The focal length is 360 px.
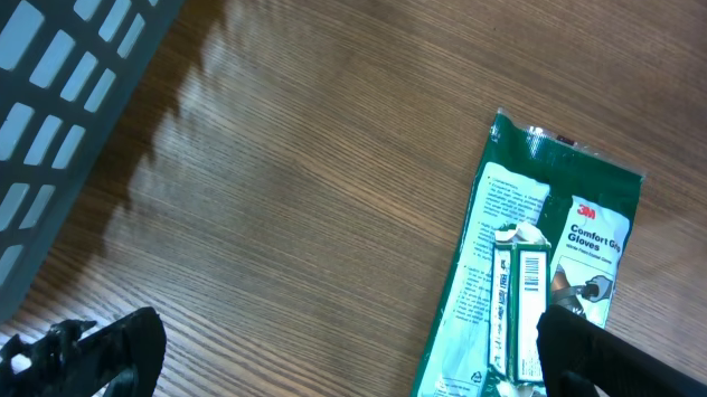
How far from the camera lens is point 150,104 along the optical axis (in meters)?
0.257

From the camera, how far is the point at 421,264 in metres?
0.270

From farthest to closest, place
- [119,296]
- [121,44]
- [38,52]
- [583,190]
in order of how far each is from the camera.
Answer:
1. [583,190]
2. [119,296]
3. [121,44]
4. [38,52]

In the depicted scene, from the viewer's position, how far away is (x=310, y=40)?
27.3 centimetres

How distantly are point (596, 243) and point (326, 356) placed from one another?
0.715 feet

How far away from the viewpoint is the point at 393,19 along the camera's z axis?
11.07 inches

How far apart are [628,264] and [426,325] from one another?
0.173 meters

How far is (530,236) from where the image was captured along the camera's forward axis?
26.6 centimetres

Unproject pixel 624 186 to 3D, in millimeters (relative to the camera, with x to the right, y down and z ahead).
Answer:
(217, -10, 288)

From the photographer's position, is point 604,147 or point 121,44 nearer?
point 121,44

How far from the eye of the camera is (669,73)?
0.998 feet

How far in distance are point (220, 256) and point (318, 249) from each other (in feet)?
0.224

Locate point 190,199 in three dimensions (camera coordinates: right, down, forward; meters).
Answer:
(-0.115, 0.001, 0.255)

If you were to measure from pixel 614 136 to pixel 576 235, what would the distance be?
95 millimetres

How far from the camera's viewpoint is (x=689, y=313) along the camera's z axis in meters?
0.291

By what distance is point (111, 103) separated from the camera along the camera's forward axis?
0.731 ft

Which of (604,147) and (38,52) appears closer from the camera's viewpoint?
(38,52)

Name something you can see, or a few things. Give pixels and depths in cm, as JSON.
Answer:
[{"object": "glove package", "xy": [470, 265], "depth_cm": 26.0}, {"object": "basket", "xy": [62, 97], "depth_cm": 17.5}]
